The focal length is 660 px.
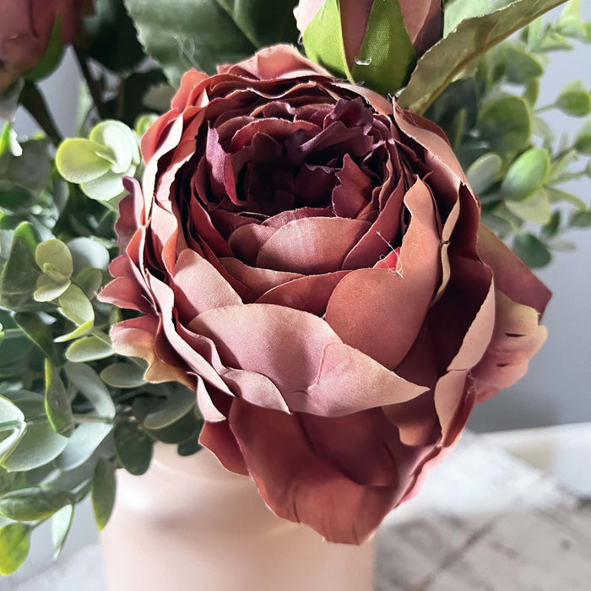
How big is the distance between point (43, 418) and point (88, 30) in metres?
0.16

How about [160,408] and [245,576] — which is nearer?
[160,408]

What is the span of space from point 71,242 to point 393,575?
320mm

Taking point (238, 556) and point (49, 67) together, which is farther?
point (238, 556)

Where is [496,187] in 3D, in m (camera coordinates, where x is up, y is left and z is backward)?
(0.04, -0.08, -0.26)

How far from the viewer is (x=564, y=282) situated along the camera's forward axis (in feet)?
2.06

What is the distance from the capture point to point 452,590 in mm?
425

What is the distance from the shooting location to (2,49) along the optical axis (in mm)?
228

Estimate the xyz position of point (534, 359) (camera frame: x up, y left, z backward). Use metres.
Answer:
(-0.06, -0.24, -0.67)

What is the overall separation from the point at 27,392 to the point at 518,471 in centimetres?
42

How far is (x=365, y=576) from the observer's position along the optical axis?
0.35 meters

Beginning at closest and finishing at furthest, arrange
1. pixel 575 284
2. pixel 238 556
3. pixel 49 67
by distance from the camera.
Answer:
pixel 49 67 → pixel 238 556 → pixel 575 284

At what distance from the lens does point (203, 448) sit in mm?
280

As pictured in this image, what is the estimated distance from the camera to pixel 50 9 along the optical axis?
9.2 inches

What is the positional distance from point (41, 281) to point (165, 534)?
0.14 meters

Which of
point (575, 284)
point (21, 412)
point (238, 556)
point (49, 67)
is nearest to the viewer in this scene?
point (21, 412)

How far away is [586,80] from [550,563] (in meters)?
0.39

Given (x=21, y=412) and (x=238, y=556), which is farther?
(x=238, y=556)

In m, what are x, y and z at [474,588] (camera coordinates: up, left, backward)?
(-0.19, -0.12, -0.43)

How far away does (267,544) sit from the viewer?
0.30 m

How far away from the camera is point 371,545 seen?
0.35 meters

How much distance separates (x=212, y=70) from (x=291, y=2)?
1.5 inches

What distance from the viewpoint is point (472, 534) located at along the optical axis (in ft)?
1.55
